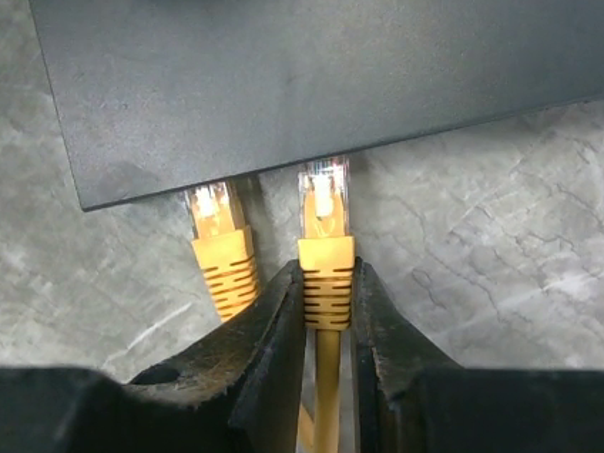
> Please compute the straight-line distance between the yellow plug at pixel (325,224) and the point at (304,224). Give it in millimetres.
5 millimetres
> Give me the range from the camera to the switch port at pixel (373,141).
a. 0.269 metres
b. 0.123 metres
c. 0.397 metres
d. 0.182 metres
b. 0.123 metres
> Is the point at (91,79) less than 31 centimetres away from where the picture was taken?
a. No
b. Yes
b. Yes
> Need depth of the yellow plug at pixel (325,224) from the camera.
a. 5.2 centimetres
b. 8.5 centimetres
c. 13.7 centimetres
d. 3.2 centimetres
c. 13.7 centimetres
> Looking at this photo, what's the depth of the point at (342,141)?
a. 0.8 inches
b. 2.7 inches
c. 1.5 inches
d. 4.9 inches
d. 4.9 inches
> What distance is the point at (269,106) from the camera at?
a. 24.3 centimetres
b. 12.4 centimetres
b. 12.4 centimetres
